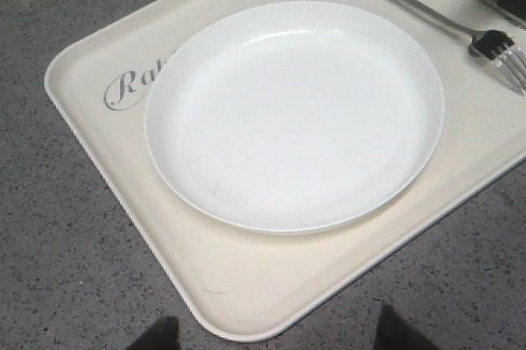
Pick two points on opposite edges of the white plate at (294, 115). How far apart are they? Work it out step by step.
Actual span ≈ 18.1 cm
Opposite edges: (146, 116), (442, 116)
Span in pixels = 442 - 146 = 296 px
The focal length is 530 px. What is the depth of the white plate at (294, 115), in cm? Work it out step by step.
Distance = focal length × actual span / span in pixels = 530 × 18.1 / 296 = 32.4 cm
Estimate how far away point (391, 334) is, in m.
0.111
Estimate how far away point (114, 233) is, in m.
0.315
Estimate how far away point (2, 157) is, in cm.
35.4
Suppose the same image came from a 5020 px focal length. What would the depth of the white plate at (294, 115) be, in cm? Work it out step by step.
Distance = focal length × actual span / span in pixels = 5020 × 18.1 / 296 = 307.0 cm
